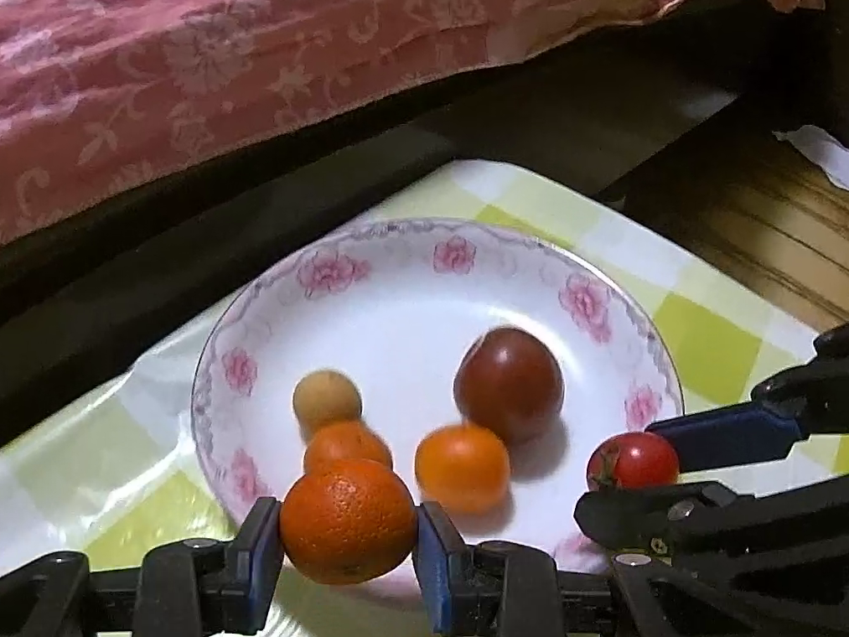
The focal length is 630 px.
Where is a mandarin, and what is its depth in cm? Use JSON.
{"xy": [349, 519], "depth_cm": 13.3}
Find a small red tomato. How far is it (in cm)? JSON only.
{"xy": [638, 458], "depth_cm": 15.9}
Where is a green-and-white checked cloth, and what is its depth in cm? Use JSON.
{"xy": [107, 481], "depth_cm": 23.4}
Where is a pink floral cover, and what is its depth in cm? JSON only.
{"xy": [89, 72], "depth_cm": 21.8}
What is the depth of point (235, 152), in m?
0.29
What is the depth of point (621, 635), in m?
0.08
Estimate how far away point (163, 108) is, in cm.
24.4
